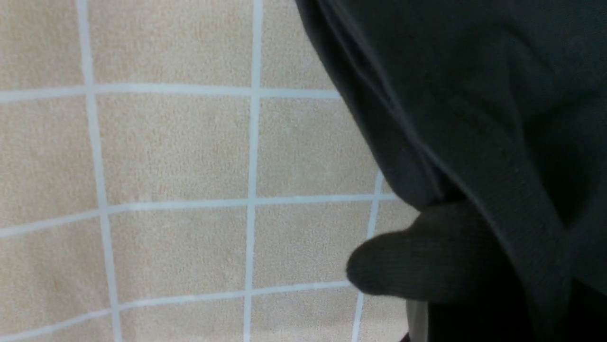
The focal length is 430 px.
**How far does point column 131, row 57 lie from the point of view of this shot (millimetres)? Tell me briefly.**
Point column 131, row 57 is at a depth of 124 millimetres.

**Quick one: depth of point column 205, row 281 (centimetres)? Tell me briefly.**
Point column 205, row 281 sits 16.0 centimetres from the camera.

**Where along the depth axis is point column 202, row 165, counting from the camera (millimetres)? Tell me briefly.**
Along the camera's viewing axis, point column 202, row 165 is 143 millimetres out.

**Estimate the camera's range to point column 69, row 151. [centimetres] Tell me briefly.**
The z-distance from the camera to point column 69, row 151 is 13.0 centimetres.

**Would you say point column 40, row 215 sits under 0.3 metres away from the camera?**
Yes.

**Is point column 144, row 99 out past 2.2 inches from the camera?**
Yes.

